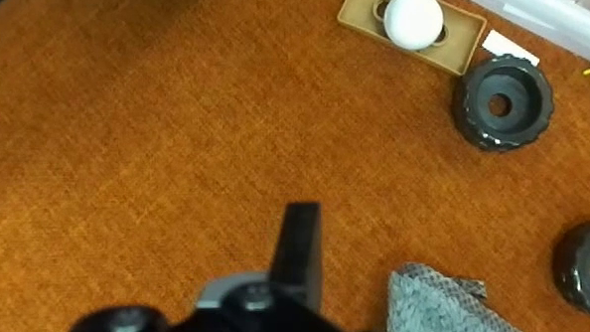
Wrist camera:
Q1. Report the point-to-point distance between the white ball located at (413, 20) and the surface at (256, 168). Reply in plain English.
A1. Roughly 0.130 metres.

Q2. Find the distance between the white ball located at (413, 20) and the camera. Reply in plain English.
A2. Looks like 0.424 metres.

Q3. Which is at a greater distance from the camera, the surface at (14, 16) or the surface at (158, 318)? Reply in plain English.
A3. The surface at (14, 16).

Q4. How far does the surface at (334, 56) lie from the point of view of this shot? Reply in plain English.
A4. It's about 0.454 metres away.

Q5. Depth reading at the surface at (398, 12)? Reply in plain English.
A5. Its depth is about 0.426 metres.

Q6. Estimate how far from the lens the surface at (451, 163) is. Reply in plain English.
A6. Depth: 0.446 metres.

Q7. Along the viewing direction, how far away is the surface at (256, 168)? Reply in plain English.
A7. The depth is 0.449 metres.

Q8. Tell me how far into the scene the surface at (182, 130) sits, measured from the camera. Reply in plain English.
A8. 0.453 metres.

